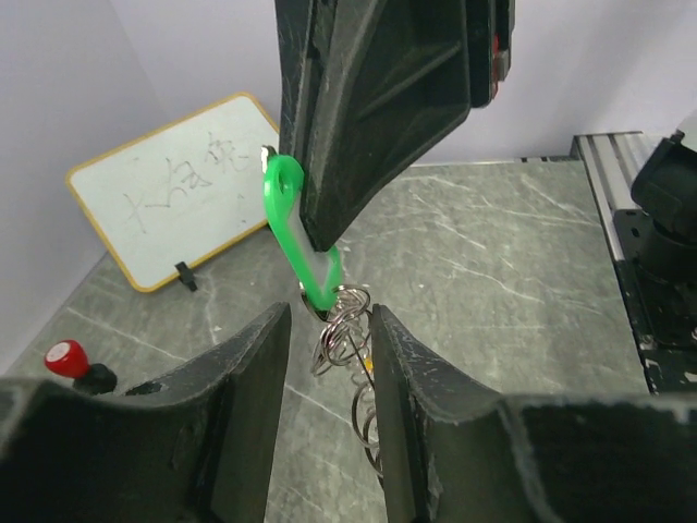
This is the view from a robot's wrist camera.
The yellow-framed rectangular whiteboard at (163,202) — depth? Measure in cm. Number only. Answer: 59.4
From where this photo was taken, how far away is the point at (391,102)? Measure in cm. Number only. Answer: 13.0
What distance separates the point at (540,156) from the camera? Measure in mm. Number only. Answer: 698
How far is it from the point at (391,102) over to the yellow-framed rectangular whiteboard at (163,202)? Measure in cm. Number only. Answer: 53.8
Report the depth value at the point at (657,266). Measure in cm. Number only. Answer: 42.6
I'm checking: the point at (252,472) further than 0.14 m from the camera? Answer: No.
